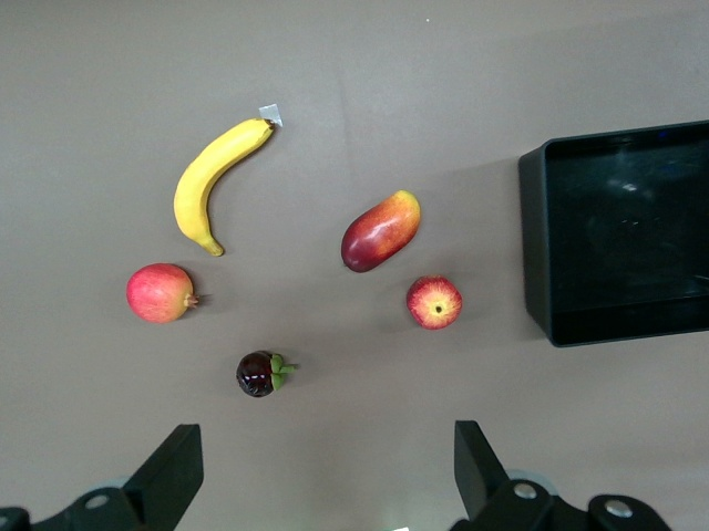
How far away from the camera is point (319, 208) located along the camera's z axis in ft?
1.864

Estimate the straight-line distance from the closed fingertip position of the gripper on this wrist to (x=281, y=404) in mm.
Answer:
489

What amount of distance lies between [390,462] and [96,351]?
45.8cm

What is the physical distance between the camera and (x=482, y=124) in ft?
1.795

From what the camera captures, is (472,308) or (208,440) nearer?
(472,308)

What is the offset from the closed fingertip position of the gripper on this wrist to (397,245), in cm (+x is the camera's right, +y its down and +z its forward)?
(5.9, -9.3, 36.5)

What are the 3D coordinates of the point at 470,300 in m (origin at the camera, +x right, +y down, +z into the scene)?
(0.155, 0.042, 0.594)

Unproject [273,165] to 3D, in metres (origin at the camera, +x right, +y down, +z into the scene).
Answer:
(-0.110, -0.136, 0.557)

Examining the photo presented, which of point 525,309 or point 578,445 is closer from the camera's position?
point 525,309

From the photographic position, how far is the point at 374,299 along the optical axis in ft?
1.945

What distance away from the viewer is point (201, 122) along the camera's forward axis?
0.546 m

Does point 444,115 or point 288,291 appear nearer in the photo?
point 444,115

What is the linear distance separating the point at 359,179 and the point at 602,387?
1.516ft

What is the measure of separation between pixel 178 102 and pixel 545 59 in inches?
18.27

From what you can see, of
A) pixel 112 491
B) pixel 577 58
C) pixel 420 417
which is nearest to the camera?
pixel 112 491

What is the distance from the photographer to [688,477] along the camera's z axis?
25.64 inches

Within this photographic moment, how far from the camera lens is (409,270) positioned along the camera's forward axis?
1.919 feet

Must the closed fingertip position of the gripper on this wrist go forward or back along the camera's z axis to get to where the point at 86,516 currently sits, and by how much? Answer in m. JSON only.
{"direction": "back", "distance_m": 0.066}

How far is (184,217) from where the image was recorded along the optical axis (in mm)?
539

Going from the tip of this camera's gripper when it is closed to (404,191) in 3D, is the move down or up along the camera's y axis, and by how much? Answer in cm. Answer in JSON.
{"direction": "up", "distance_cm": 16.0}

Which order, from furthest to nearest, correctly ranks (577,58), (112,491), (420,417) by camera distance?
1. (420,417)
2. (577,58)
3. (112,491)

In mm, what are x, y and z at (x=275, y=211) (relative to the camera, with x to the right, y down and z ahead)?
(-109, -77, 569)

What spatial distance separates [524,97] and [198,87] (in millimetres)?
412

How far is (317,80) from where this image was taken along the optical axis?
1.758 ft

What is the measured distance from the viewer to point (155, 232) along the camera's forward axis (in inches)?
22.58

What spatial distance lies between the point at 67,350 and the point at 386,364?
17.93 inches

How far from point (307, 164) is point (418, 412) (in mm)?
384
